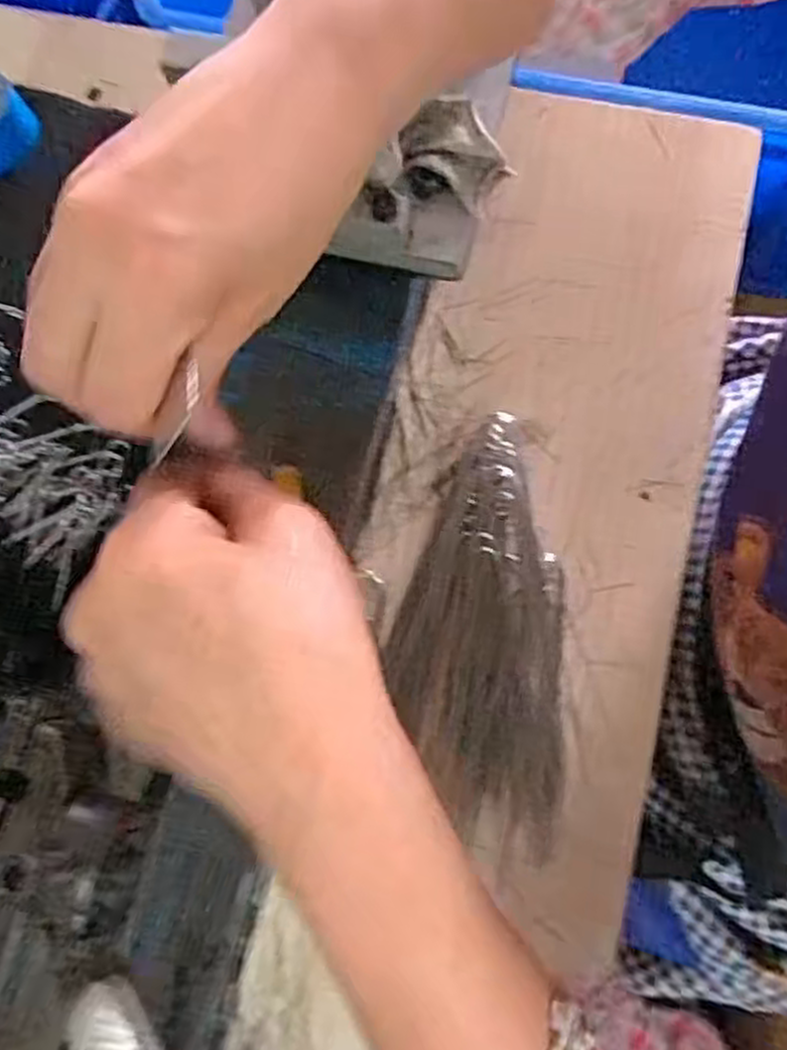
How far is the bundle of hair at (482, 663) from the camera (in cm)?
38.4
